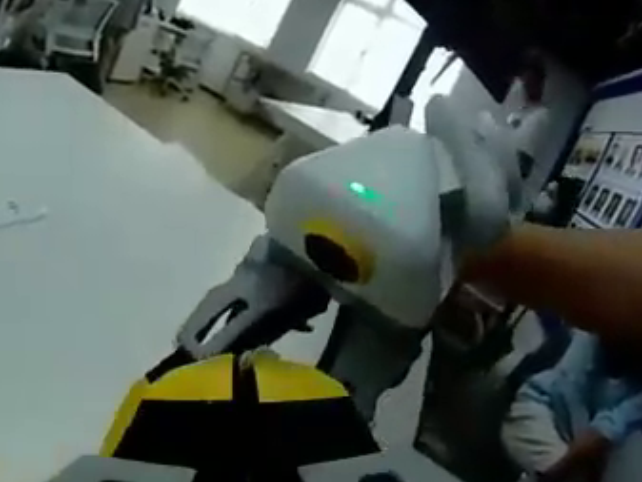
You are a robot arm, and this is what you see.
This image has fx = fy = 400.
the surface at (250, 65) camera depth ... 4.59 m
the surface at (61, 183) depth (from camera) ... 0.53 m
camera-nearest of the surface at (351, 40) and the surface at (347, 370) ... The surface at (347, 370)
